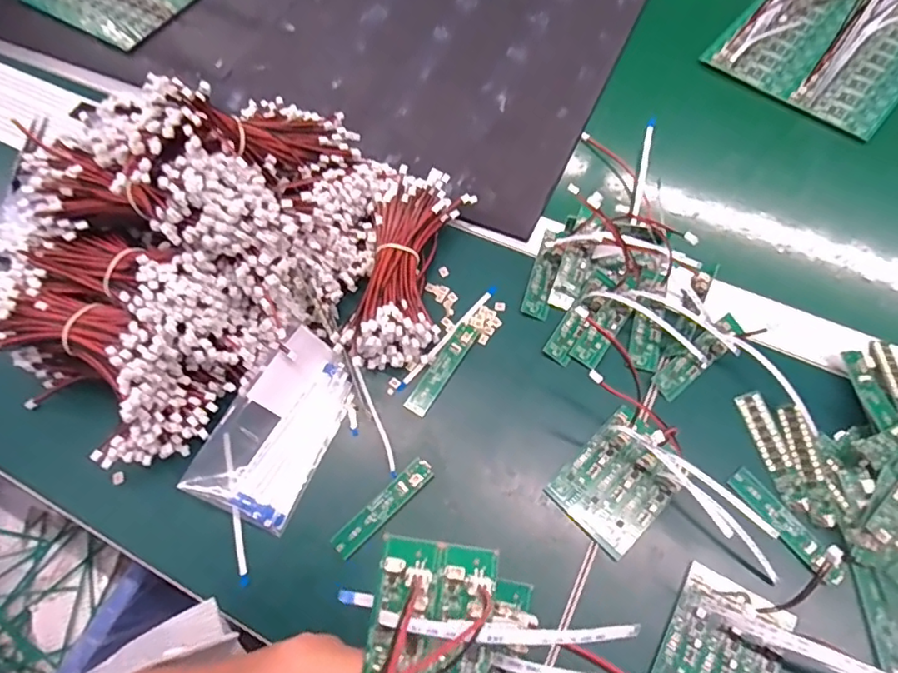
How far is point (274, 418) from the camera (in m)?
0.397
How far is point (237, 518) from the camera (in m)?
0.402
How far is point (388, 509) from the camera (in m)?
0.395
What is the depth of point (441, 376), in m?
0.440
